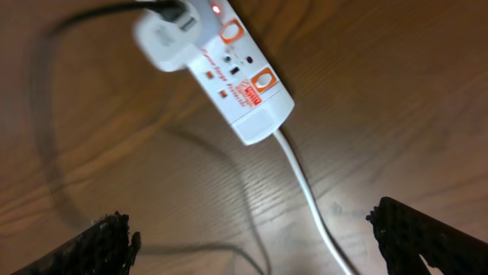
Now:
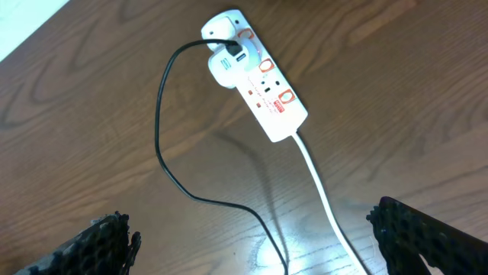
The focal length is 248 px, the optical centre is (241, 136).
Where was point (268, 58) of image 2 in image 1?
[234, 19]
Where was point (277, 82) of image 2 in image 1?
[250, 59]
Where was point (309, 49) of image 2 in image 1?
[296, 0]
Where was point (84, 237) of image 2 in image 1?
on the gripper
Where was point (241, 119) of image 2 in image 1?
[200, 109]
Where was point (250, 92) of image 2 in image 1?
[210, 75]
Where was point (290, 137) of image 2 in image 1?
[271, 135]
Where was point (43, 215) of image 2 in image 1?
out of view
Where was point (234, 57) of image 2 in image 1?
[176, 25]
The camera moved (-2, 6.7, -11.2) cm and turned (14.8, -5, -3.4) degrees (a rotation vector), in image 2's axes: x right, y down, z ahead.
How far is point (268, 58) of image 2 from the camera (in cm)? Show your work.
In image 1: (234, 19)
Lens distortion: small
With the camera's turn undone = (234, 19) rotated by (-14.8, 5, 3.4) degrees = (260, 90)
Parallax in y = 90 - 58 = 32 px
Pixels from centre = 90 - 136 = -46 px
Depth = (focal length * move down - pixels from centre * move ahead) / parallax = (248 * 6.7 - (-46) * (-11.2)) / 32 = (1661.6 - 515.2) / 32 = 1146.4 / 32 = 35.8 cm
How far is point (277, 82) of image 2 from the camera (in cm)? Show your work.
In image 1: (250, 59)
Lens distortion: small
With the camera's turn undone = (250, 59) rotated by (-14.8, 5, 3.4) degrees = (274, 126)
Parallax in y = 126 - 82 = 44 px
Pixels from centre = 126 - 136 = -10 px
Depth = (focal length * move down - pixels from centre * move ahead) / parallax = (248 * 6.7 - (-10) * (-11.2)) / 44 = (1661.6 - 112) / 44 = 1549.6 / 44 = 35.2 cm
